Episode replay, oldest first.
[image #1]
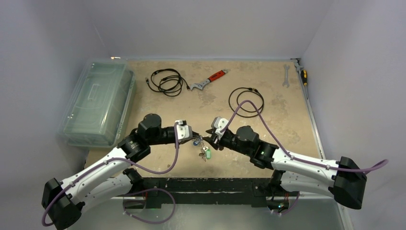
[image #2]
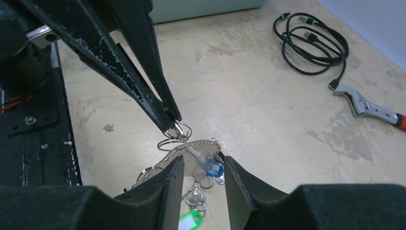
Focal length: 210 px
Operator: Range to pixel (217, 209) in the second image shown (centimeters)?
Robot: The camera is 28.6 cm from pixel (217, 209) in the second image shown.
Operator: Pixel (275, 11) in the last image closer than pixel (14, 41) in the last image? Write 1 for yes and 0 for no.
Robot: 0
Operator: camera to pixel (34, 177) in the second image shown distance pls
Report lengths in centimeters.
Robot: Pixel (34, 177) in the second image shown sits about 28.2 cm away.
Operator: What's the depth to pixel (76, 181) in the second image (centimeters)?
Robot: 28.6 cm, roughly.
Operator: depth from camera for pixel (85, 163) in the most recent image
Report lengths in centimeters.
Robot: Around 30.2 cm.
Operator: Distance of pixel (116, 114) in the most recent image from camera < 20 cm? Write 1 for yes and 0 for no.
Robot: 0
